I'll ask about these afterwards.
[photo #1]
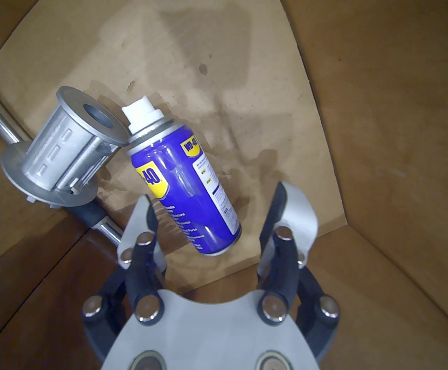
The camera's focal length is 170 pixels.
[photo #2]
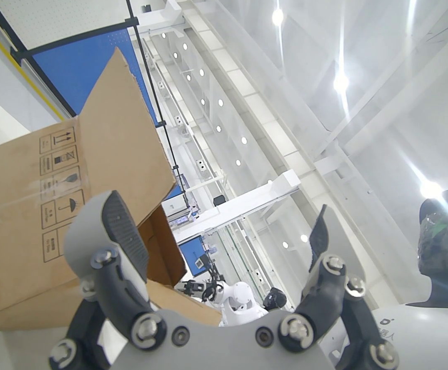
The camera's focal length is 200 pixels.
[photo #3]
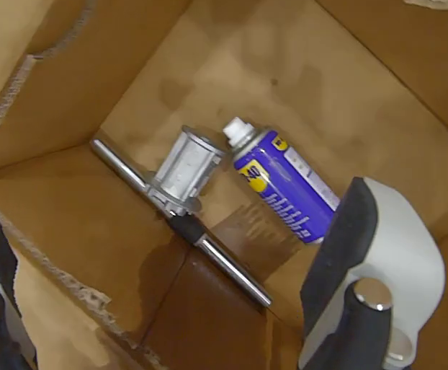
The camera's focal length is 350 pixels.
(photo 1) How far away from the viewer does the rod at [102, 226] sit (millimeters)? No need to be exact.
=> 153
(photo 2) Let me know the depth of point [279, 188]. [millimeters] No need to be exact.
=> 7496
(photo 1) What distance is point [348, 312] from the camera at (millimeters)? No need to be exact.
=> 123
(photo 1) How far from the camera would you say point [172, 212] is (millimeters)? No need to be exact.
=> 118
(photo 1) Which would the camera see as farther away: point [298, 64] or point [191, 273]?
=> point [191, 273]
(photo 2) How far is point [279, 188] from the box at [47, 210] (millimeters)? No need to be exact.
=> 7638
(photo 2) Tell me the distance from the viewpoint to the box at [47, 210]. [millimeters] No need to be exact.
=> 206
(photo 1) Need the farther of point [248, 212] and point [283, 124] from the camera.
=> point [248, 212]
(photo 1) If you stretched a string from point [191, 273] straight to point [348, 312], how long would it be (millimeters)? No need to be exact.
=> 155
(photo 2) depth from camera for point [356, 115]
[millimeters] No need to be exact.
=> 5885
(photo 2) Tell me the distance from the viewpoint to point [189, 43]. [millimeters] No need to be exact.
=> 8259
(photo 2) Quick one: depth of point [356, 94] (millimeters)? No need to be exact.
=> 5615
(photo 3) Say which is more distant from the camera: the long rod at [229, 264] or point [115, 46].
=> long rod at [229, 264]
